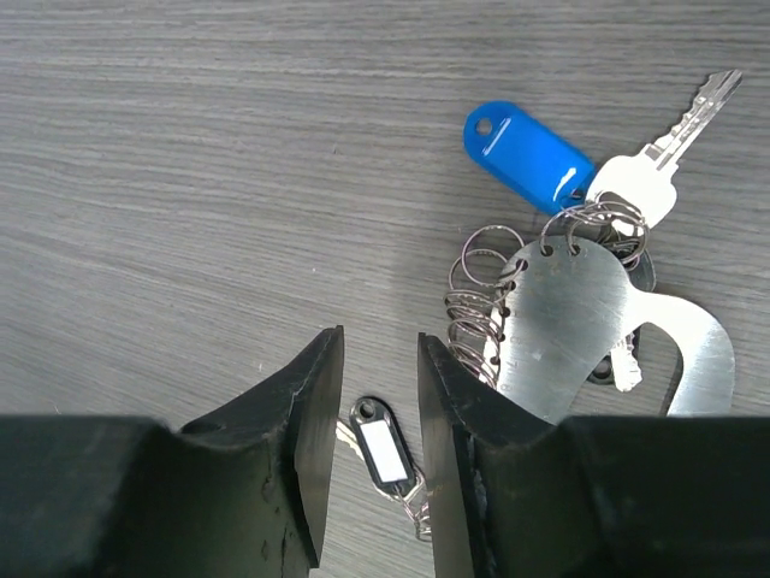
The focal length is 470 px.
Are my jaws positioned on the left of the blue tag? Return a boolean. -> true
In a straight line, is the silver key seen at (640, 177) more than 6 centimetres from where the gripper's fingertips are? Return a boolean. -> true
